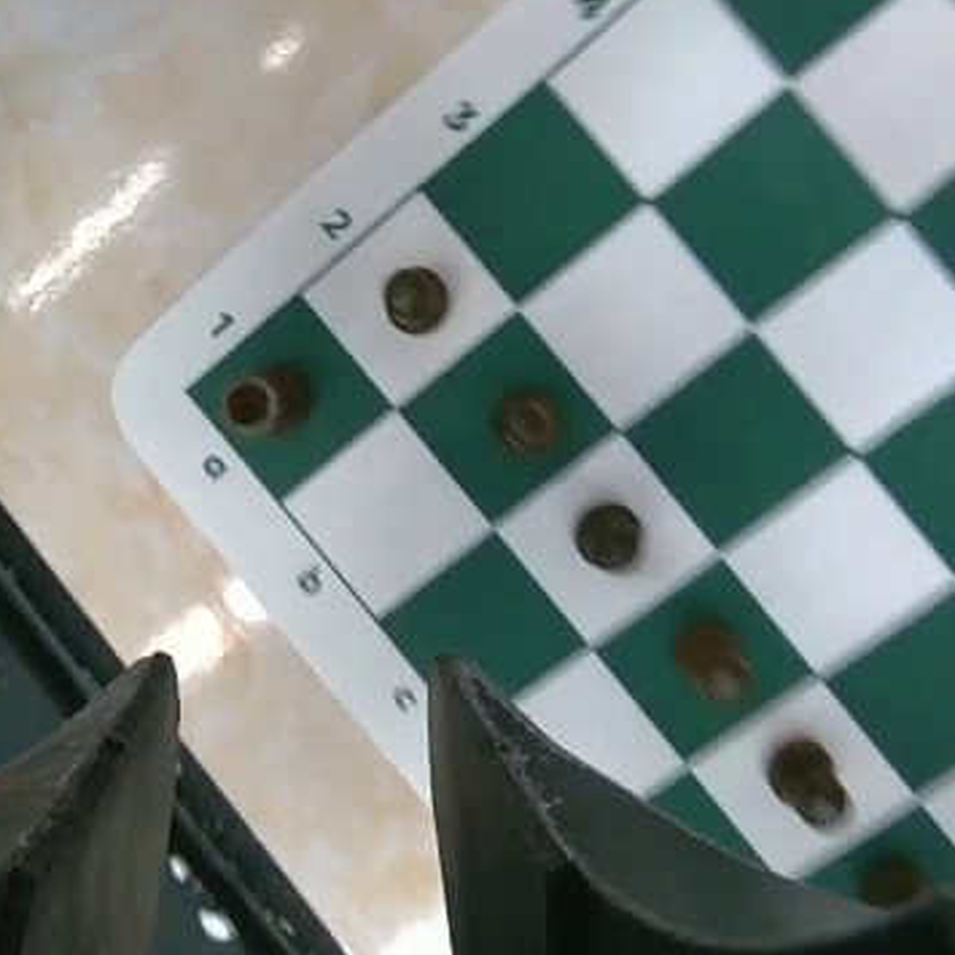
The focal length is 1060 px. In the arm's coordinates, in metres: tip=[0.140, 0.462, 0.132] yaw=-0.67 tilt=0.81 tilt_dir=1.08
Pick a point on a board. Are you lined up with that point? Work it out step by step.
Board: pixel (800, 189)
Where the gripper would land if lowered vertically: (395, 584)
Gap right in the image ≈ 0.090 m
Gap up in the image ≈ 0.091 m
Image right, in the arm's axes = (cos(yaw), sin(yaw)) = (cos(-0.67), sin(-0.67)) = (0.784, -0.621)
Image up, in the arm's axes = (-sin(yaw), cos(yaw)) = (0.621, 0.784)
Move = gap right × image right + gap up × image up = 0.090 × (0.784, -0.621) + 0.091 × (0.621, 0.784) = (0.127, 0.015) m
New position = tip + move = (0.140, 0.462) + (0.127, 0.015) = (0.267, 0.477) m
Length of the move = √(0.127² + 0.015²) = 0.128 m
Lined up (within 0.02 m)? 0.128 ≥ 0.02, so no
